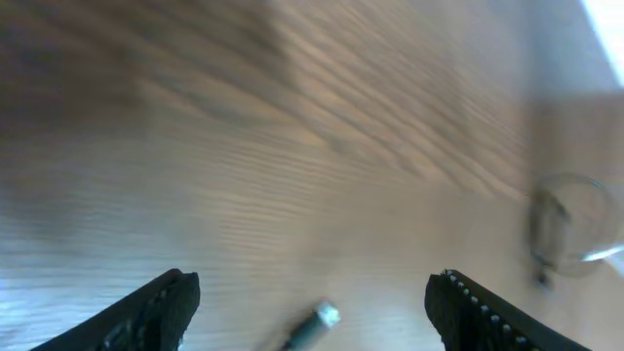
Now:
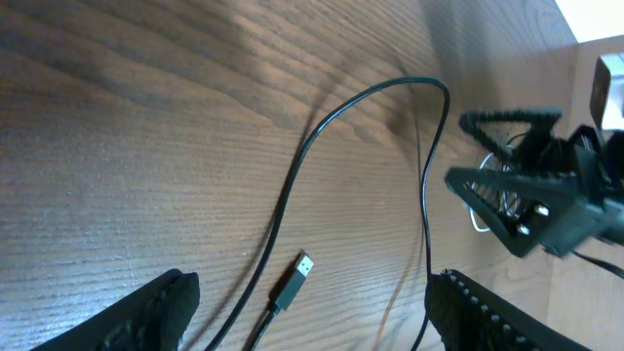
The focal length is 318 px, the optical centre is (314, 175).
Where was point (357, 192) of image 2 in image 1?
[396, 224]
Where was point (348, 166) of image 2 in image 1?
[391, 196]
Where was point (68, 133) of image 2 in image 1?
[146, 137]
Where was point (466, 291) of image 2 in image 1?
on the gripper
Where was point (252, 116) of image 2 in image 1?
[307, 138]
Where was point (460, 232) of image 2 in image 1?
[493, 277]
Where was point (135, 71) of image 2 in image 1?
[210, 86]
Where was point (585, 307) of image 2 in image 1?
out of view
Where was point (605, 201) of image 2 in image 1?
out of view
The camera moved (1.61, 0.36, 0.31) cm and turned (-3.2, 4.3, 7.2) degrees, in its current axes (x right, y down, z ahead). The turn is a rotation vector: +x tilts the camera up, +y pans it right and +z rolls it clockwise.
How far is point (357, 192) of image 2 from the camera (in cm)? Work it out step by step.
Same point in image 1: (396, 224)
Lens distortion: small
Without the rotation = (396, 224) rotated by (3.2, -4.3, -7.2) degrees = (375, 196)
Shift in x = 375 - 357 = 18 px
Pixels from centre = 375 - 314 = 61 px
Depth = (focal length × move right - pixels from centre × move ahead) / shift = (318 × 1.61 - 61 × 0.31) / 18 = (511.98 - 18.91) / 18 = 493.07 / 18 = 27.4 cm
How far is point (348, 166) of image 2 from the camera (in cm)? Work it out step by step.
Same point in image 1: (391, 196)
Lens distortion: small
Without the rotation = (391, 196) rotated by (3.2, -4.3, -7.2) degrees = (367, 170)
Shift in x = 367 - 348 = 19 px
Pixels from centre = 367 - 314 = 53 px
Depth = (focal length × move right - pixels from centre × move ahead) / shift = (318 × 1.61 - 53 × 0.31) / 19 = (511.98 - 16.43) / 19 = 495.55 / 19 = 26.1 cm
